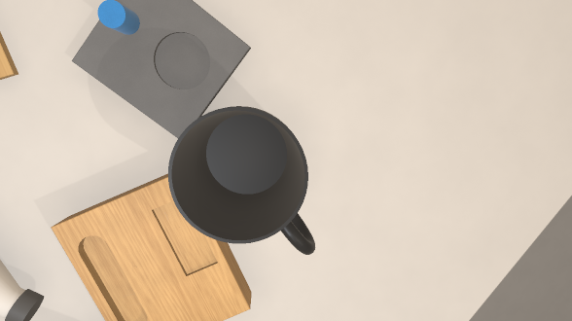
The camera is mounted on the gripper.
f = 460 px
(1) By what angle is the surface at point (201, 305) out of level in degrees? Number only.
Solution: 0
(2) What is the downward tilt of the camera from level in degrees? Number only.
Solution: 82
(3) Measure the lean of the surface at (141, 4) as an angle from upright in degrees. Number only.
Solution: 90
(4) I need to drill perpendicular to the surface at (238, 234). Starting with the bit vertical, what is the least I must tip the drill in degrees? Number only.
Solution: 89
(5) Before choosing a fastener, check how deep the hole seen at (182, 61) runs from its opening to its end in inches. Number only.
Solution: 0.2
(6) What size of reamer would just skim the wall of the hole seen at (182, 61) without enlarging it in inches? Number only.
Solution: 1.7
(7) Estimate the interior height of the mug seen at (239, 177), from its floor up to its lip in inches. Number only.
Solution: 4.4
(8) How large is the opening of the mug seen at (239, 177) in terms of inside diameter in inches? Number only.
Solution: 3.3
